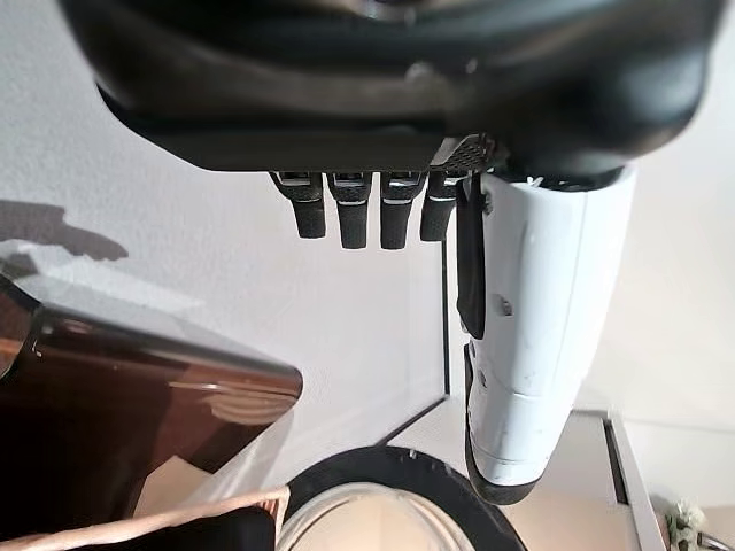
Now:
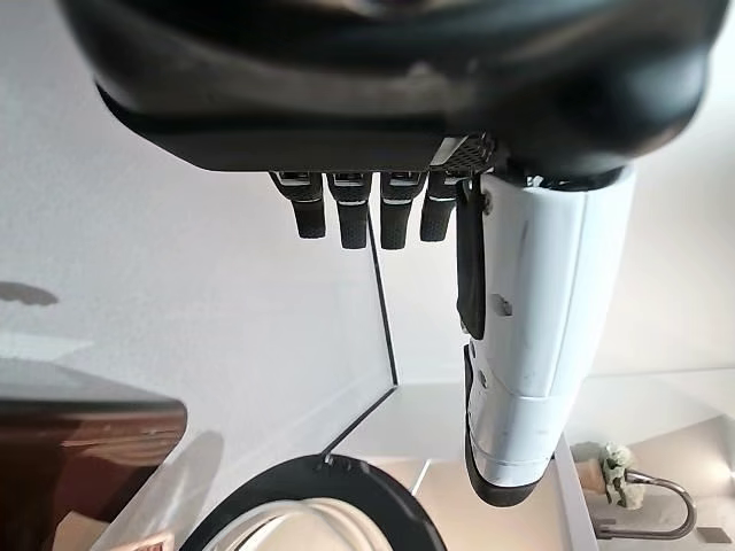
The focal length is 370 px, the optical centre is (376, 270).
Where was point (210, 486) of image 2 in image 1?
[278, 454]
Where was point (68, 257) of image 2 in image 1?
[196, 223]
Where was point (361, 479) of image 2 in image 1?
[444, 480]
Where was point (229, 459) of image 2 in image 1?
[294, 434]
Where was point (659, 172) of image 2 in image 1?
out of view
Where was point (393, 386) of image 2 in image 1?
[444, 395]
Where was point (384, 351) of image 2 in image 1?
[440, 359]
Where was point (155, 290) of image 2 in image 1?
[258, 264]
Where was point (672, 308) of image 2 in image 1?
out of view
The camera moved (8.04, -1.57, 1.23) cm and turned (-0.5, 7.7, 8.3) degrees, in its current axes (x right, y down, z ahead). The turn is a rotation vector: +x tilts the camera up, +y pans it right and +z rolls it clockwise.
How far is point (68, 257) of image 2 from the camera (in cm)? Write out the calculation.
Match in image 1: (196, 223)
Lens distortion: small
Corrected for the turn = (196, 223) rotated by (0.5, -7.7, -8.3) degrees = (124, 248)
Disparity in x = 124 - 68 = 56 px
Pixels from centre = 124 - 376 = -252 px
Depth = (focal length · move right - pixels from centre · move ahead) / disparity = (370 · 8.04 - (-252) · 1.23) / 56 = (2974.8 - (-309.96)) / 56 = 3284.76 / 56 = 58.7 cm
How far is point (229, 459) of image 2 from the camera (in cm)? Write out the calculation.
Match in image 1: (294, 434)
Lens distortion: small
Corrected for the turn = (294, 434) rotated by (0.5, -7.7, -8.3) degrees = (266, 450)
Disparity in x = 266 - 229 = 37 px
Pixels from centre = 266 - 376 = -110 px
Depth = (focal length · move right - pixels from centre · move ahead) / disparity = (370 · 8.04 - (-110) · 1.23) / 37 = (2974.8 - (-135.3)) / 37 = 3110.1 / 37 = 84.1 cm
